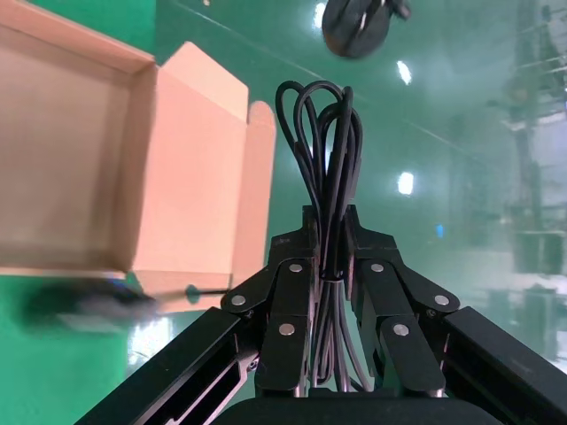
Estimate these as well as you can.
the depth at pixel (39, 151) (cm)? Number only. 38.3
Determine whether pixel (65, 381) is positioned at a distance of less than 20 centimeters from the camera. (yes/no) no
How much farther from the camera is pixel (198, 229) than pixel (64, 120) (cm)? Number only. 6.6
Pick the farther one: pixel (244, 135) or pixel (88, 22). pixel (244, 135)
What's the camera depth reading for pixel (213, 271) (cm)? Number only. 48.8
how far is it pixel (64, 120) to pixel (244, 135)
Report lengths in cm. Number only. 21.3
